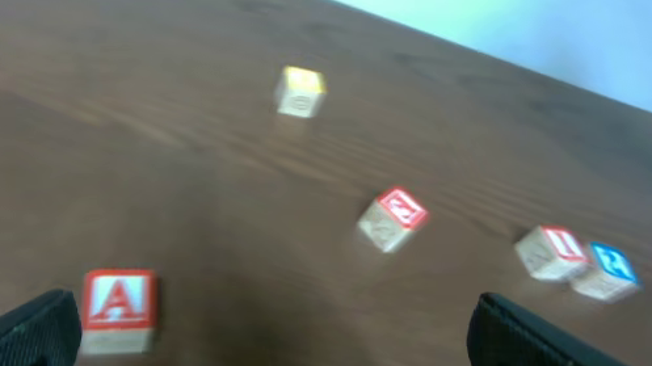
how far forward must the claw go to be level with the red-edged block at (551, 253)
Roughly 18.5 cm

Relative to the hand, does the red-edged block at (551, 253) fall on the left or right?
Right

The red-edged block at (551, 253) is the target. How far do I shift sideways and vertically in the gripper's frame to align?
21.1 cm right and 12.9 cm down

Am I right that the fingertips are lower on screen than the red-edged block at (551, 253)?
Yes

